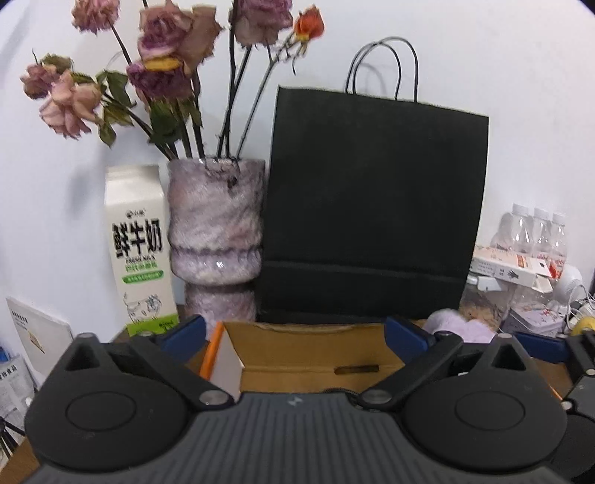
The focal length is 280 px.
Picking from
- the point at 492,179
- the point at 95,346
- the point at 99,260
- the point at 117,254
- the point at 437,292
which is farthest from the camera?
the point at 99,260

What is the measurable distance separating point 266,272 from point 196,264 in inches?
3.24

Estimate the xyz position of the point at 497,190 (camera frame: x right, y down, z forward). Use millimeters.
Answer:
(343, -99, 373)

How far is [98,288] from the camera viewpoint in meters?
0.49

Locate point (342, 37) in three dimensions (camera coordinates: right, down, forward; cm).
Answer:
(7.0, -32.0, 32.8)

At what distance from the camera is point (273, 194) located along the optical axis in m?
0.30

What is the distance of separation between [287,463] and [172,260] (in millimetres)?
314

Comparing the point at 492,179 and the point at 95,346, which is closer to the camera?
the point at 95,346

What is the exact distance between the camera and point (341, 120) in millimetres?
273

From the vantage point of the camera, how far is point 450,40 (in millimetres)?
307

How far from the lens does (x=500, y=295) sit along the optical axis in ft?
1.04

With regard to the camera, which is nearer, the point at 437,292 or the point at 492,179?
the point at 437,292

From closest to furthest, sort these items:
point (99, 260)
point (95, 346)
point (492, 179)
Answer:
point (95, 346) < point (492, 179) < point (99, 260)

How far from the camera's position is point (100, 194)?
428mm

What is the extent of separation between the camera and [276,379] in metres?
0.29

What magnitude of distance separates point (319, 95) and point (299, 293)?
0.23 m

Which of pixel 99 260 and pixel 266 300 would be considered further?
pixel 99 260

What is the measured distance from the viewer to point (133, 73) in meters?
0.18

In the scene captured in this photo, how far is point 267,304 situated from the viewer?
332 millimetres

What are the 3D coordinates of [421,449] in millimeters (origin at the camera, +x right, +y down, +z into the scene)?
(25, 40, 40)

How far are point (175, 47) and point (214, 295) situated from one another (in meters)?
0.28

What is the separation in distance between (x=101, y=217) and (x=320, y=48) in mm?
490

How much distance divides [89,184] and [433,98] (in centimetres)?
63.2
